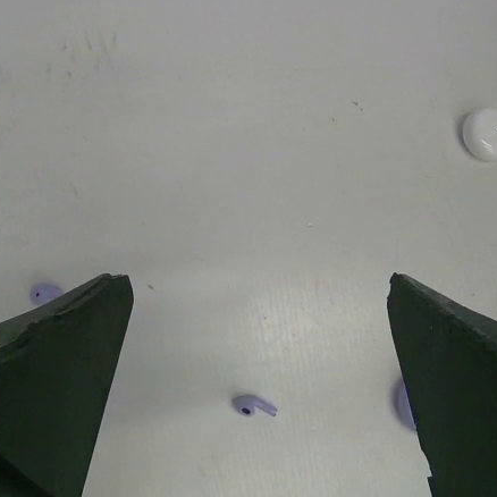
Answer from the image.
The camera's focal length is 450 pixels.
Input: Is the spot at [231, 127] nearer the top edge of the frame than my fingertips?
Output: yes
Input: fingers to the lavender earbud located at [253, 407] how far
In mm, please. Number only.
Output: 205
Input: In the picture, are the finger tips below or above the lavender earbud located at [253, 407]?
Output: above
